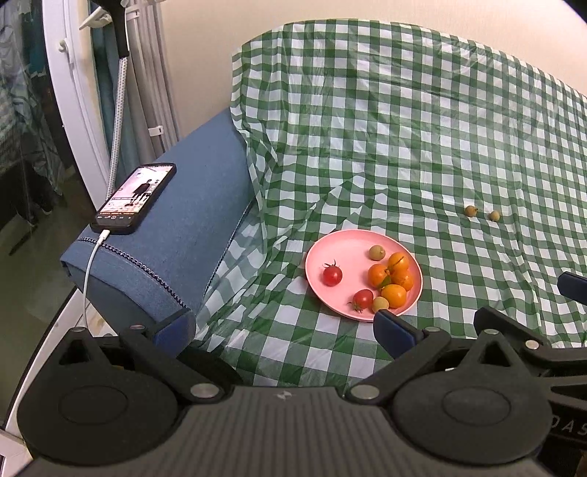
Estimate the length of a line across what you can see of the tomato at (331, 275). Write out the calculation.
Actual size ≈ 3.5 cm
Edge pixels: (328, 264), (335, 285)
Size in the image = √((335 − 328)² + (285 − 264)²) = 22 px
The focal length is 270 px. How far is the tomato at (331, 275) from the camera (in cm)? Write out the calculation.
Depth = focal length × actual size ÷ size in the image = 270 × 3.5 ÷ 22 = 43.0 cm
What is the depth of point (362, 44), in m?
0.570
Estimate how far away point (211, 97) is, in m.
0.920
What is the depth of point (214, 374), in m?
0.316
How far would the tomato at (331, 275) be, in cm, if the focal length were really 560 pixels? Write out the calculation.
Depth = focal length × actual size ÷ size in the image = 560 × 3.5 ÷ 22 = 89.1 cm
